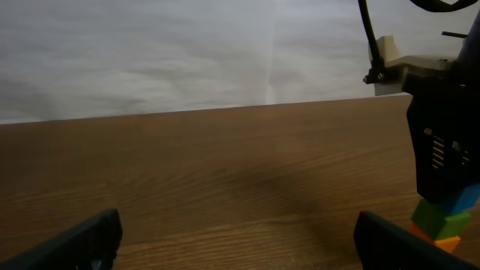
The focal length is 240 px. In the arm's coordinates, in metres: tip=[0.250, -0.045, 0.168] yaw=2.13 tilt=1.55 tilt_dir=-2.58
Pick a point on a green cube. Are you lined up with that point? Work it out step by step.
Green cube: at (442, 226)
Where the gripper would land, going straight down: below the image
Error right in the image ≈ 0.181 m
Error up in the image ≈ 0.095 m
Image right, in the arm's axes = (cos(yaw), sin(yaw)) = (cos(2.13), sin(2.13)) = (-0.531, 0.848)
Image up, in the arm's axes = (-sin(yaw), cos(yaw)) = (-0.848, -0.531)
Move = error right * image right + error up * image up = 0.181 * (-0.531, 0.848) + 0.095 * (-0.848, -0.531) = (-0.177, 0.103) m
Goal = tip + move = (0.250, -0.045) + (-0.177, 0.103) = (0.073, 0.058) m
Length of the move = sqrt((-0.177)^2 + 0.103^2) = 0.205 m
Lined up (within 0.02 m)? 0.205 >= 0.02, so no
